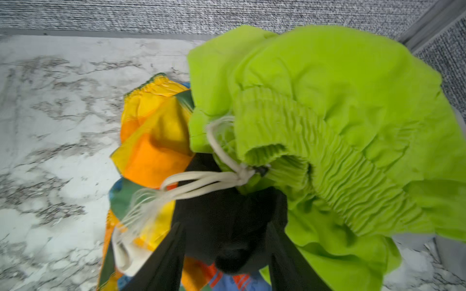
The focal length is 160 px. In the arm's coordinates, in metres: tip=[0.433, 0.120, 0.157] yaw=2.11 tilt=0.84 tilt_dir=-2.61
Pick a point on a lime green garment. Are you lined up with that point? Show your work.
Lime green garment: at (340, 108)
Where the gripper would land if it went straight down: (224, 218)
Offset right in the image ≈ 0.083 m
Offset up in the image ≈ 0.077 m
Image right, in the arm's axes = (cos(yaw), sin(yaw)) = (cos(2.11), sin(2.11)) = (-0.513, 0.858)
Image up, in the arm's axes = (-sin(yaw), cos(yaw)) = (-0.858, -0.513)
Move = offset right × image right + offset up × image up = 0.083 × (-0.513, 0.858) + 0.077 × (-0.858, -0.513) = (-0.109, 0.032) m
New position = tip + move = (0.433, 0.120) + (-0.109, 0.032) = (0.324, 0.152) m
Distance to move = √((-0.109)² + 0.032²) = 0.114 m
Lined up (within 0.02 m)? 0.114 ≥ 0.02, so no
